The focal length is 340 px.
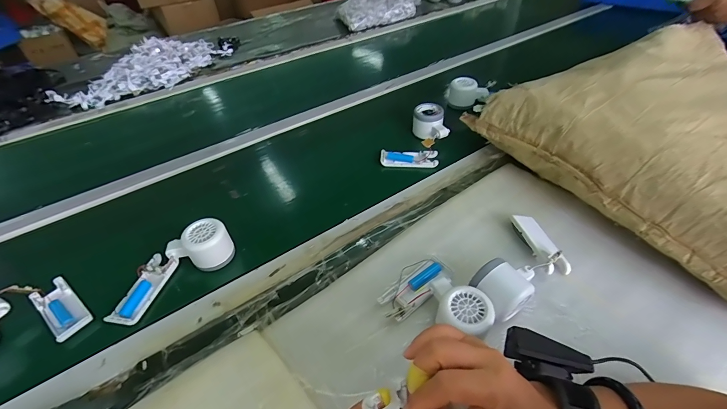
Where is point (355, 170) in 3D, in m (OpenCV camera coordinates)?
(-0.016, -0.063, 0.631)

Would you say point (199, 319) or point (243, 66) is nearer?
point (199, 319)

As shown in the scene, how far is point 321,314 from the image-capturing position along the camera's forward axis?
0.416 m

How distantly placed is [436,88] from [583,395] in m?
0.797

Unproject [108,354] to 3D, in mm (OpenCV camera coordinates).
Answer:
(-295, 174, 389)

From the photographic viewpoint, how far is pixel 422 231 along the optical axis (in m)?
0.508

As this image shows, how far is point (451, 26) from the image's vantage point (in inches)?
52.53

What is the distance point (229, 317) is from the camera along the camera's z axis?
421 mm

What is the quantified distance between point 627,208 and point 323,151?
498 mm

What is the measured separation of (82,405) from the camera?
0.351m

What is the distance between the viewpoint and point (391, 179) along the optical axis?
62.7 centimetres

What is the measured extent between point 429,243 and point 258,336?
0.260m

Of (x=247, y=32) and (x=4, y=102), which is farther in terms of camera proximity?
(x=247, y=32)

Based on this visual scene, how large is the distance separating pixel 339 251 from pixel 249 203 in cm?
21.4

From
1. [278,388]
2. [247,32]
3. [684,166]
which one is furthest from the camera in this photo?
[247,32]

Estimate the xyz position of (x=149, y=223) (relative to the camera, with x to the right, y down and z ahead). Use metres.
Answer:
(-0.351, 0.032, 0.553)

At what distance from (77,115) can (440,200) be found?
0.876m

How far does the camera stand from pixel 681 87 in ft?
1.593

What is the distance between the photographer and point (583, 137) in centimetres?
46.8

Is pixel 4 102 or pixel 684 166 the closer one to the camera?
pixel 684 166

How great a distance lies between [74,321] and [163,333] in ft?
0.400

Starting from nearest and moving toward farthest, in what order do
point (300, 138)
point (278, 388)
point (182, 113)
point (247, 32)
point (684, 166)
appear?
point (278, 388) < point (684, 166) < point (300, 138) < point (182, 113) < point (247, 32)

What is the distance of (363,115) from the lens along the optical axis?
734 mm
